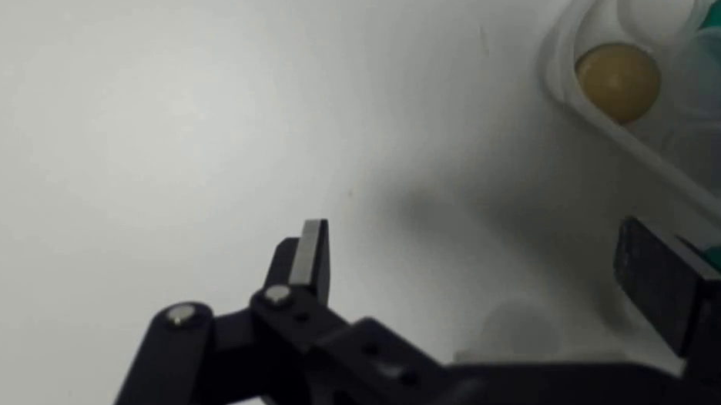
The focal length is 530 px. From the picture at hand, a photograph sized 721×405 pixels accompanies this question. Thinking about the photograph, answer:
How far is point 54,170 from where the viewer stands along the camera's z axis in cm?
25.5

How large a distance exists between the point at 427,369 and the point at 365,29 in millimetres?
195

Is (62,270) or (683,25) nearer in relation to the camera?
(683,25)

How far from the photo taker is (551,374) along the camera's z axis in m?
0.09

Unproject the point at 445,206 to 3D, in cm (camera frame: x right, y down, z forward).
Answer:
(4.3, 0.2, 26.2)

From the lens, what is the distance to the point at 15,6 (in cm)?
24.2

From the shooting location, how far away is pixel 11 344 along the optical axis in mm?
270

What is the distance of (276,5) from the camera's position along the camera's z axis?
244mm

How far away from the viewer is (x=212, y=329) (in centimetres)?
10.9

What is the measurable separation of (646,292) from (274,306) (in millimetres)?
102

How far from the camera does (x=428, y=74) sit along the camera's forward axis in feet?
0.82

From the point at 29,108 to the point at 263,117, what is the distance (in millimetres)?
109

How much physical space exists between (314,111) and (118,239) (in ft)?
0.38

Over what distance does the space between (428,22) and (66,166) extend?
0.19 metres

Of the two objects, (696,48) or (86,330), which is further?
(86,330)

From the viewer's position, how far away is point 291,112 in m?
0.25

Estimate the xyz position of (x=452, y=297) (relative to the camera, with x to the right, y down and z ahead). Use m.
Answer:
(0.047, 0.048, 0.270)

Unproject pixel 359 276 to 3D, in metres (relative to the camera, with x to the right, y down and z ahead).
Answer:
(0.000, 0.037, 0.268)

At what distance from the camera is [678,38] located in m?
0.24

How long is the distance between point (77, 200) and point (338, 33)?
150mm
